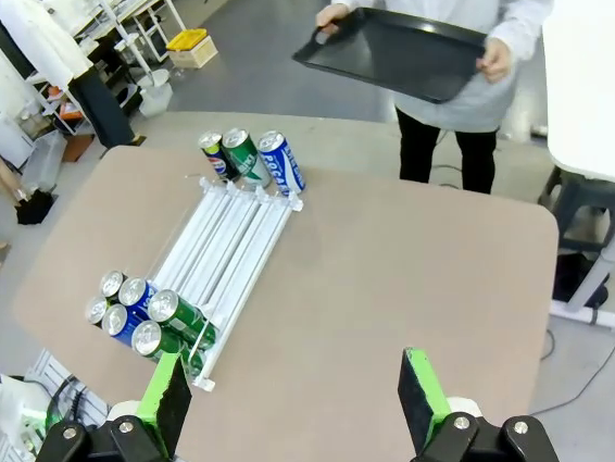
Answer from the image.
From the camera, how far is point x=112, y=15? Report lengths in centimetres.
250.0cm.

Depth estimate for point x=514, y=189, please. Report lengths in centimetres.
166.0cm.

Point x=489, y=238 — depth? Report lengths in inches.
23.7in.

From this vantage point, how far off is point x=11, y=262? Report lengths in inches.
99.8in.

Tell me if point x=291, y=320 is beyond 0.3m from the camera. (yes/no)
Yes.

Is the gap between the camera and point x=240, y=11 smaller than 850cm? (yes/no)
Yes.

